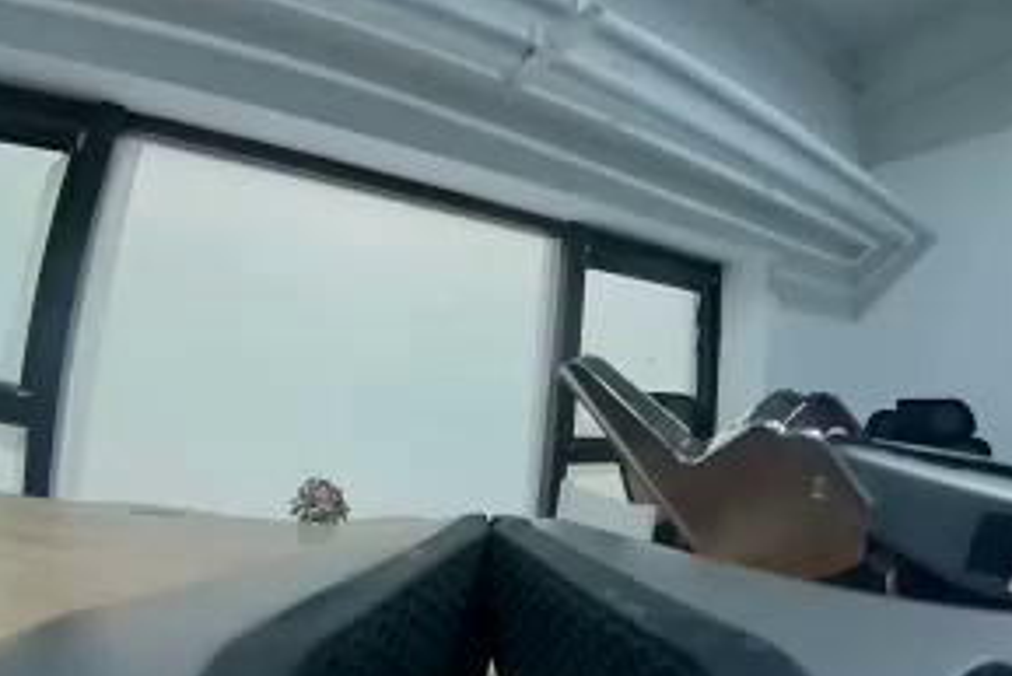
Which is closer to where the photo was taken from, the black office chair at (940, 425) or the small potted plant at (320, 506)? The small potted plant
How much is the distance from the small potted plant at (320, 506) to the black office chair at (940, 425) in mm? 2088 mm
